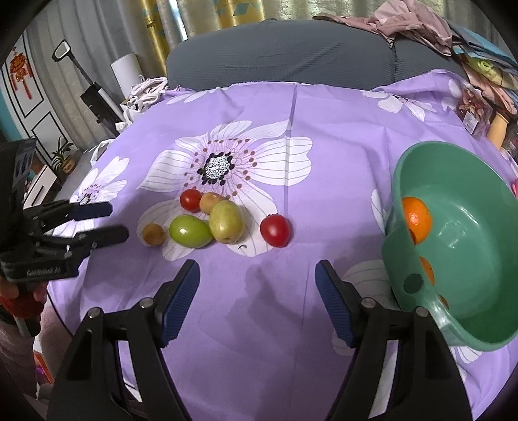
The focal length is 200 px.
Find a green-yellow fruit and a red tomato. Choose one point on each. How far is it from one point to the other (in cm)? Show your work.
Green-yellow fruit: at (225, 220), depth ≈ 17.8 cm
Red tomato: at (275, 231), depth ≈ 17.4 cm
Difference across the image ≈ 4.6 cm
Depth difference = 17.8 - 17.4 = 0.4 cm
Distance = √(difference across the image² + depth difference²) = √(4.6² + 0.4²) = 4.6 cm
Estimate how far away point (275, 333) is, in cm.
13.0
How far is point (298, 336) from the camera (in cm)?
12.4
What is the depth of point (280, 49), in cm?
42.2
